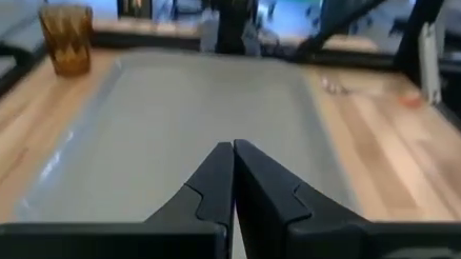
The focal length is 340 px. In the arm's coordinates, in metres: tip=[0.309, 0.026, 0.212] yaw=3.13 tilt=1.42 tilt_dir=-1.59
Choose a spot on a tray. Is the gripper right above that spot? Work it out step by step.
Tray: at (197, 125)
Where the gripper would land: below the picture
Gap right in the picture ≈ -0.001 m
Gap up in the picture ≈ 0.349 m
Picture right, in the arm's axes = (cos(yaw), sin(yaw)) = (cos(3.13), sin(3.13)) = (-1.000, 0.012)
Picture up, in the arm's axes = (-sin(yaw), cos(yaw)) = (-0.012, -1.000)
Move = gap right · picture right + gap up · picture up = -0.001 · (-1.000, 0.012) + 0.349 · (-0.012, -1.000) = (-0.003, -0.349) m
Target = tip + move = (0.309, 0.026) + (-0.003, -0.349) = (0.306, -0.323) m
Distance to move = √((-0.003)² + (-0.349)²) = 0.349 m
Lined up (within 0.02 m)? 0.349 ≥ 0.02, so no
